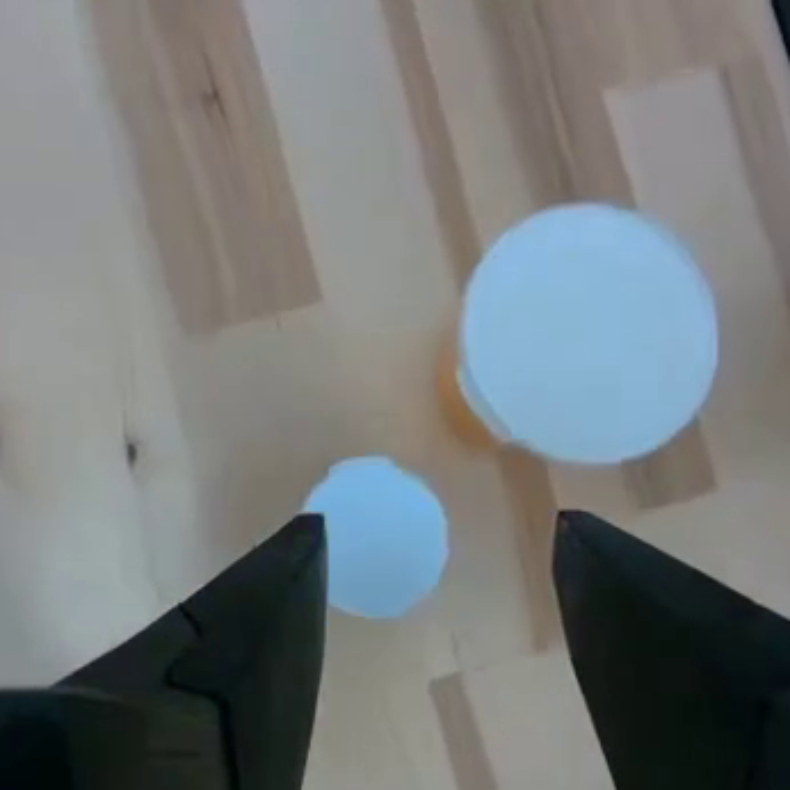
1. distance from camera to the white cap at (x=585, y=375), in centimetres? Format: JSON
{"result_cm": 12.5}
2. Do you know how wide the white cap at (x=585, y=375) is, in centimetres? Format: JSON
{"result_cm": 4.4}
